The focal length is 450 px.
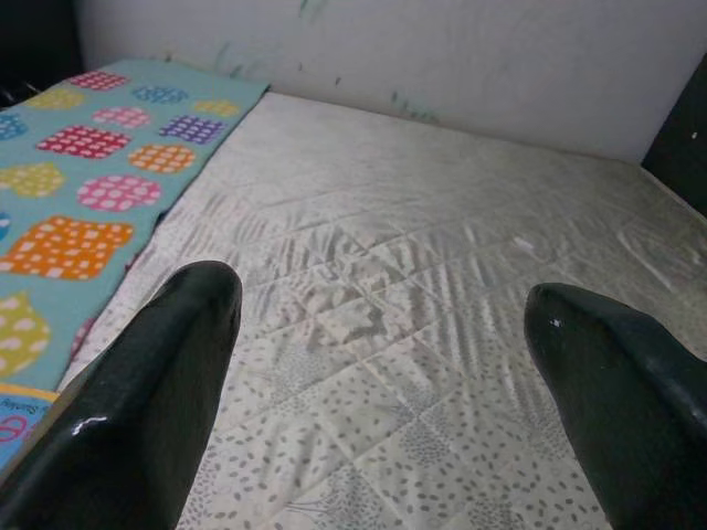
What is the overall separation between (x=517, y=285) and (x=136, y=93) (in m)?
1.003

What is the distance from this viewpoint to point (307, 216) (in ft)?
2.675

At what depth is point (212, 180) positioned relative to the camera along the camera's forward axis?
86.2 centimetres

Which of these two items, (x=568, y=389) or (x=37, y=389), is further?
(x=37, y=389)

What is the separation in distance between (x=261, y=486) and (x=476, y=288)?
17.95 inches

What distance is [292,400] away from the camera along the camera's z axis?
496mm

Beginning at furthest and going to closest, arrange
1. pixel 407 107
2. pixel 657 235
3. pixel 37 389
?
pixel 407 107 > pixel 657 235 > pixel 37 389

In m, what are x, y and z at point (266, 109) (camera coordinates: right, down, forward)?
(-0.249, -0.425, 1.232)

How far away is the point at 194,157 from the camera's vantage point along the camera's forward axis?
914 mm

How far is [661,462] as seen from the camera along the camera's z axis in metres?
0.061

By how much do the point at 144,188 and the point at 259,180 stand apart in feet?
0.689

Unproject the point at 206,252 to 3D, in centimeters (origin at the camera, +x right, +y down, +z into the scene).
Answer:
(-22.9, -1.9, 68.0)

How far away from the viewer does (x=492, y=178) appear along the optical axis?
1141mm

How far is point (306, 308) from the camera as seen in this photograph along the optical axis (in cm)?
62.1

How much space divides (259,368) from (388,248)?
33.9 centimetres

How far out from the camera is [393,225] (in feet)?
2.777

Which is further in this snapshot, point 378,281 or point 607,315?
point 378,281

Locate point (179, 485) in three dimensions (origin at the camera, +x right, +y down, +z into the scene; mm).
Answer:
(-29, 35, 72)

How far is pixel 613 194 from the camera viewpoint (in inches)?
47.69

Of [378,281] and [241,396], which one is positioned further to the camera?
[378,281]

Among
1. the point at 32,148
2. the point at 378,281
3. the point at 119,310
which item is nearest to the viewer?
the point at 119,310

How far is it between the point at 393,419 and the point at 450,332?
177 millimetres

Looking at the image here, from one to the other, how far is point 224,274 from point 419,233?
76.5cm
